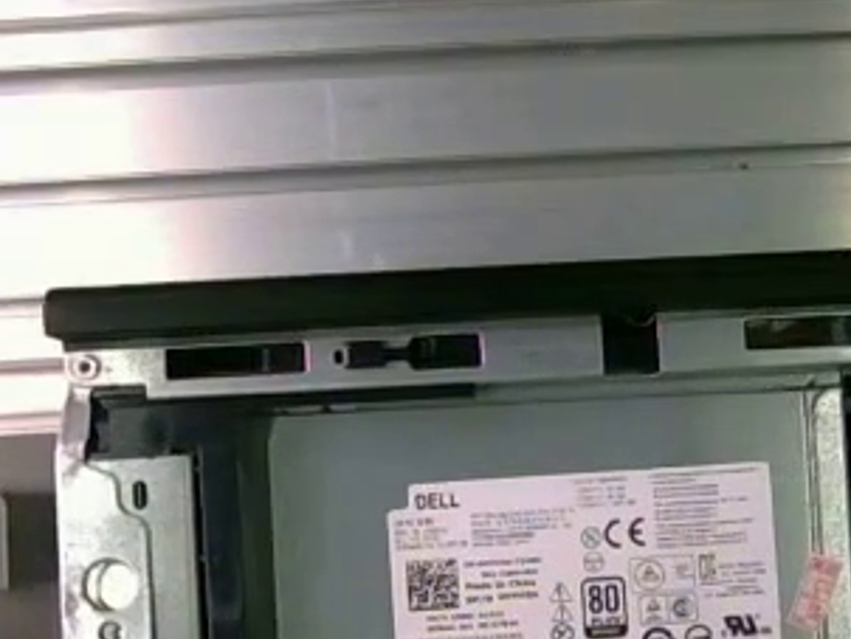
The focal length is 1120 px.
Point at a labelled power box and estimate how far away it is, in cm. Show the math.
Pixel: (550, 598)
Opposite edges: (276, 604), (805, 575)
Size in pixels = sqrt((805 - 276)^2 + (604 - 575)^2) = 530 px
Real size: about 10.6 cm
Depth = focal length * real size / size in pixels = 1120 * 10.6 / 530 = 22.4 cm
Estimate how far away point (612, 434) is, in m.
0.224
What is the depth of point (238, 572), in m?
0.213
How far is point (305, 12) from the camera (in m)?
0.388
